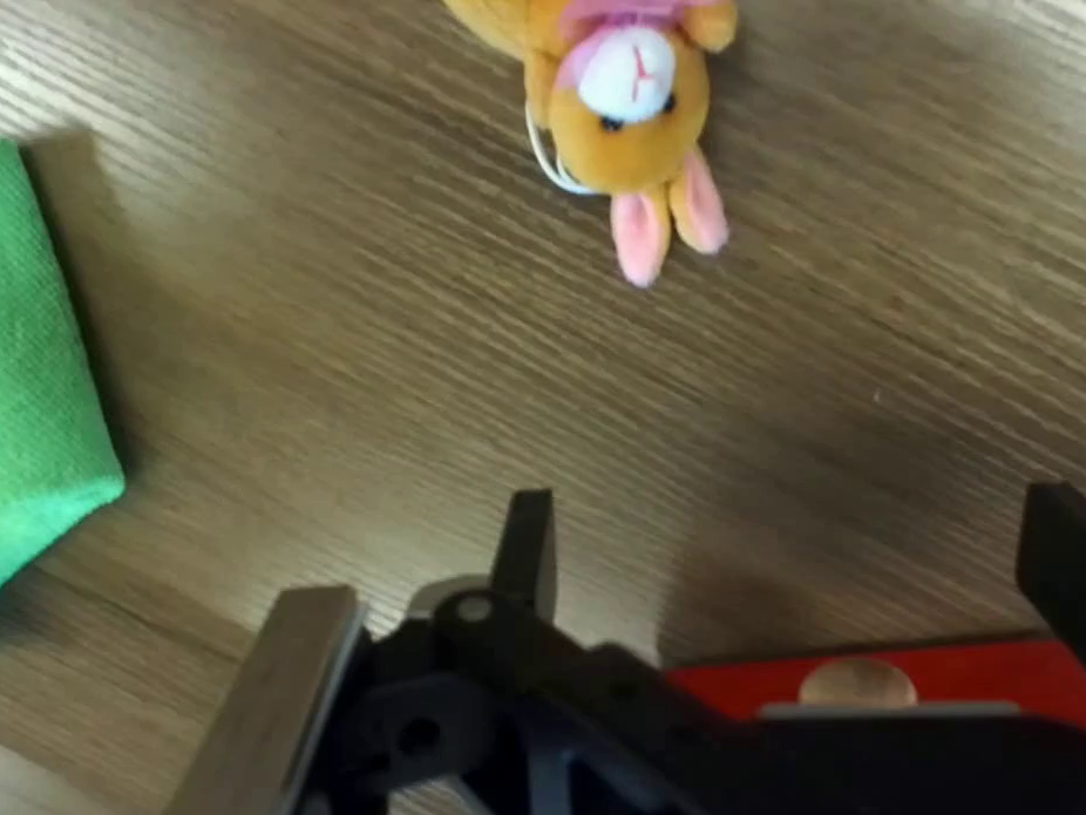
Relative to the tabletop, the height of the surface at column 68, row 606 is 0 cm.
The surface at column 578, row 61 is 2 cm above the tabletop.
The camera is 21 cm above the tabletop.
